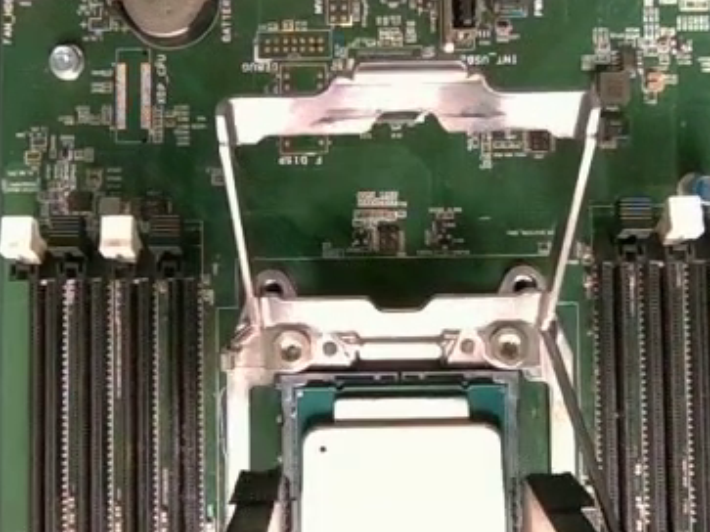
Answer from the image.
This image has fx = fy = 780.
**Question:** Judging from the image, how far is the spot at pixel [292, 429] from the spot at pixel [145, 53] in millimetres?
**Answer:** 90 mm

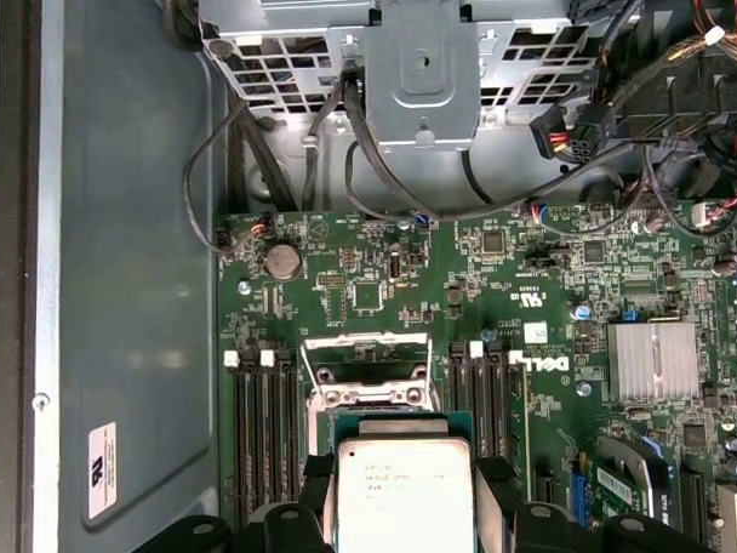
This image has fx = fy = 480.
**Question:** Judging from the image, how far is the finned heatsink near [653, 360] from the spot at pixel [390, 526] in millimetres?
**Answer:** 195 mm

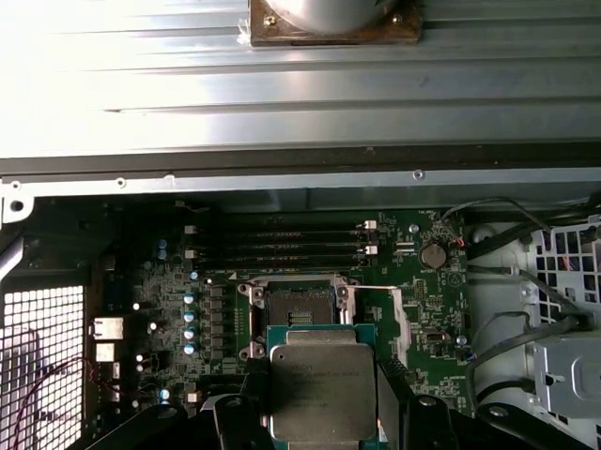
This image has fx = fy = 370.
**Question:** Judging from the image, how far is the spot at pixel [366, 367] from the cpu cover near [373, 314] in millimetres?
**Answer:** 172 mm

